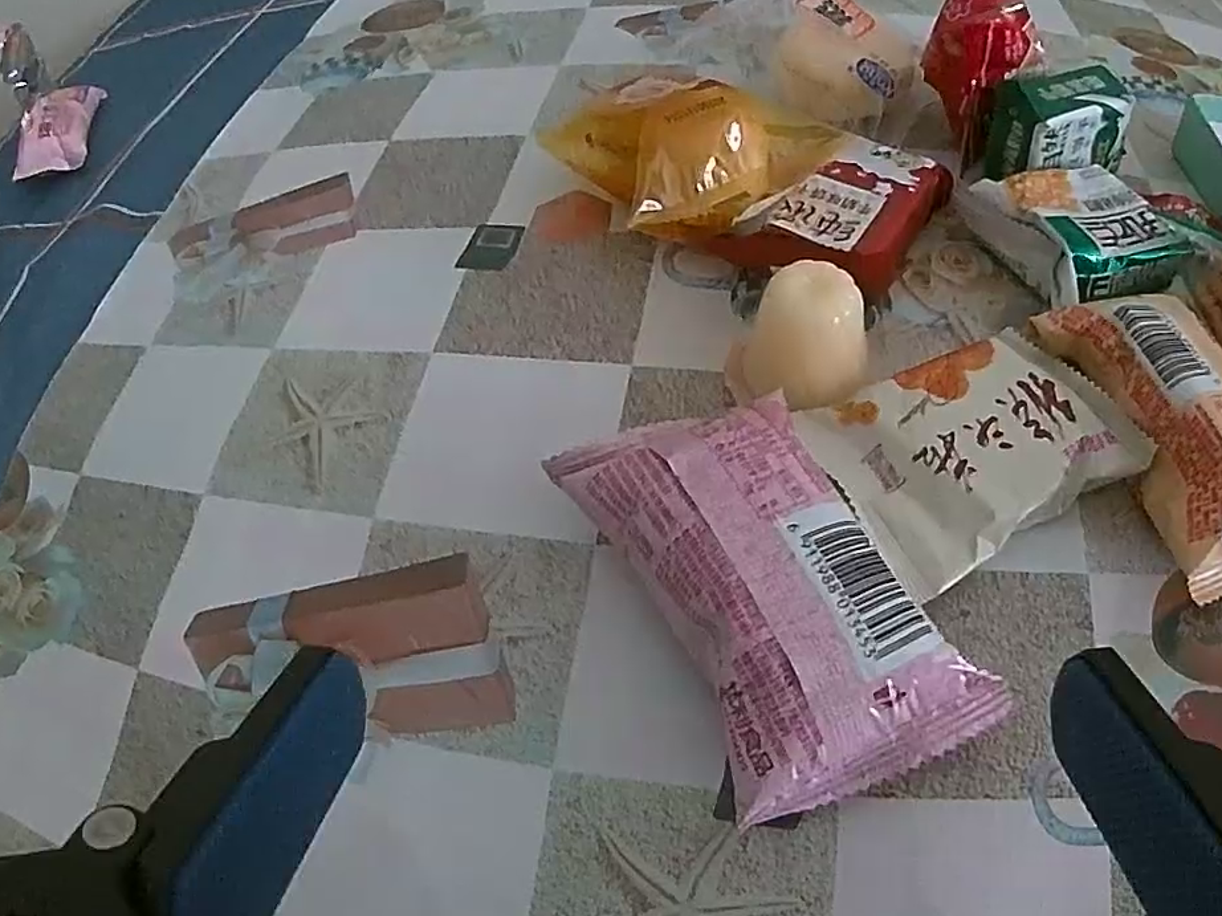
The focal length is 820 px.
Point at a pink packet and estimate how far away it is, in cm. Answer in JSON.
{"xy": [835, 679], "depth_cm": 15.5}
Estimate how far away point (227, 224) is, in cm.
30.9
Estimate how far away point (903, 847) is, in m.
0.16
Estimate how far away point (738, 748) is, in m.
0.16
